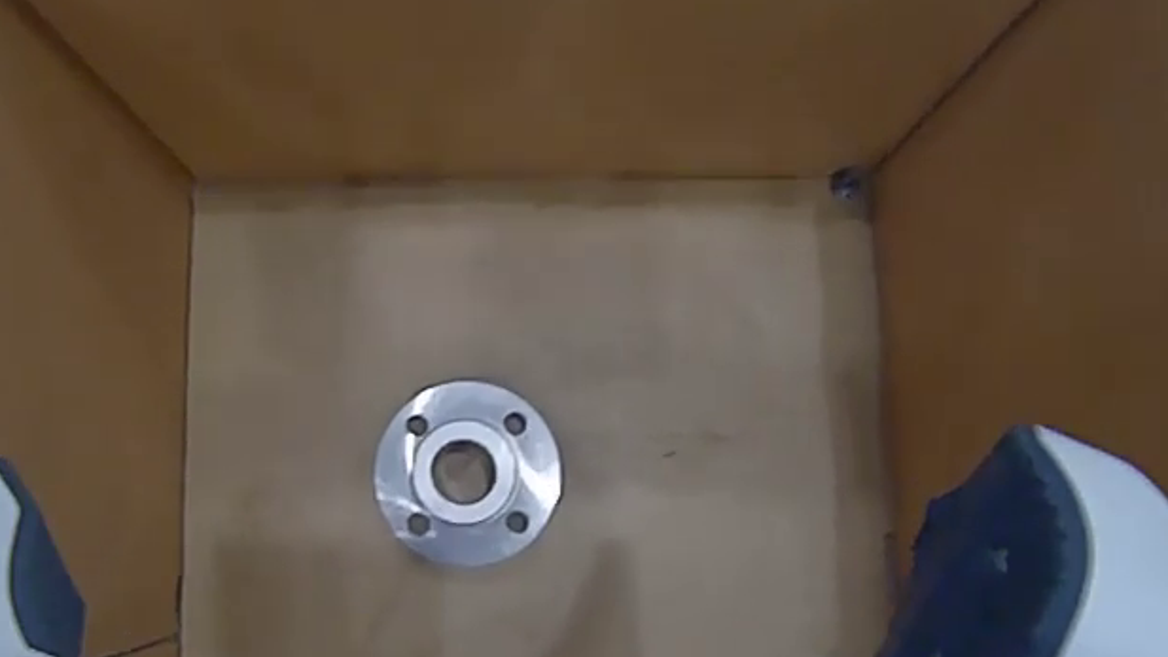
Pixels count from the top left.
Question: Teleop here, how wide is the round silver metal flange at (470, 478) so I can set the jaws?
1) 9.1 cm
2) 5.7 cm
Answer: 2

